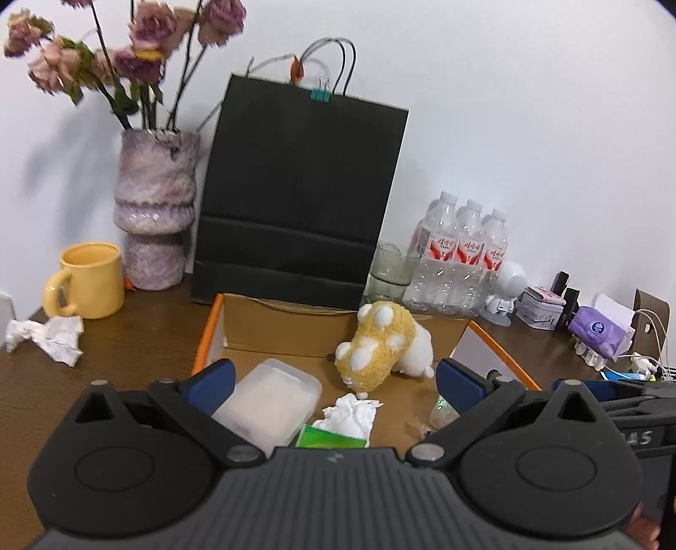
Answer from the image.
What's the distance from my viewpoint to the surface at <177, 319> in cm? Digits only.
38.7
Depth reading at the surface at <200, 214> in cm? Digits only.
39.7
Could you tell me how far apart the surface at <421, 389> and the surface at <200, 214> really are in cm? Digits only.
36.8
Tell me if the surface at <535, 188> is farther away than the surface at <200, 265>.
yes
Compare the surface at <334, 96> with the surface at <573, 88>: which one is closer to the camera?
surface at <334, 96>
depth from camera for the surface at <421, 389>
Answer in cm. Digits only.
36.4
